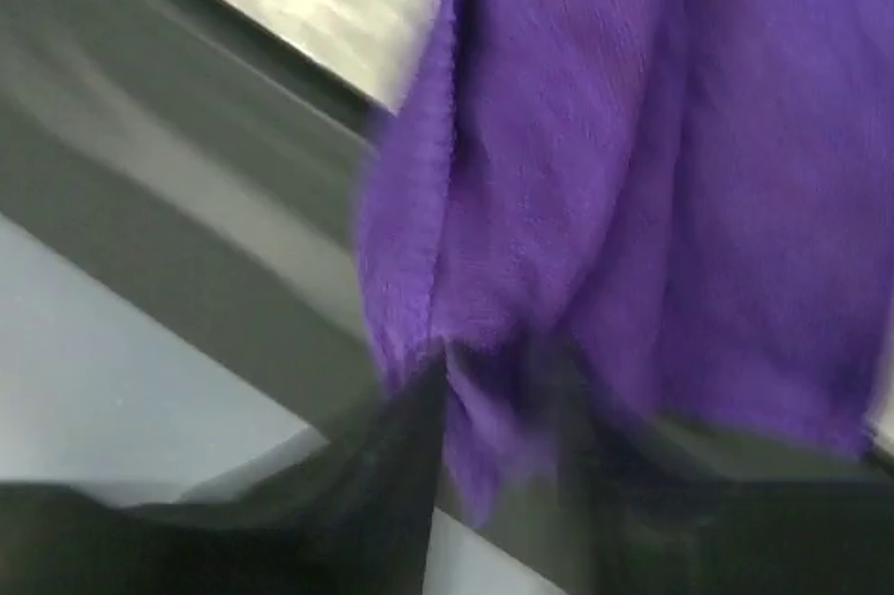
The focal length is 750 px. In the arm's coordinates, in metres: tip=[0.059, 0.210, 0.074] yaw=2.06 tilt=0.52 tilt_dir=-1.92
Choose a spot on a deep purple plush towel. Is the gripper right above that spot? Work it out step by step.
Deep purple plush towel: pixel (650, 156)
Going straight down, the gripper lands at: (558, 274)
Offset right in the image ≈ 0.014 m
Offset up in the image ≈ 0.023 m
Image right, in the arm's axes = (cos(yaw), sin(yaw)) = (cos(2.06), sin(2.06)) = (-0.470, 0.883)
Image up, in the arm's axes = (-sin(yaw), cos(yaw)) = (-0.883, -0.470)
Move = offset right × image right + offset up × image up = 0.014 × (-0.470, 0.883) + 0.023 × (-0.883, -0.470) = (-0.027, 0.002) m
Target = tip + move = (0.059, 0.210) + (-0.027, 0.002) = (0.032, 0.212) m
Length of the move = √((-0.027)² + 0.002²) = 0.027 m
Lined up (within 0.02 m)? 0.027 ≥ 0.02, so no
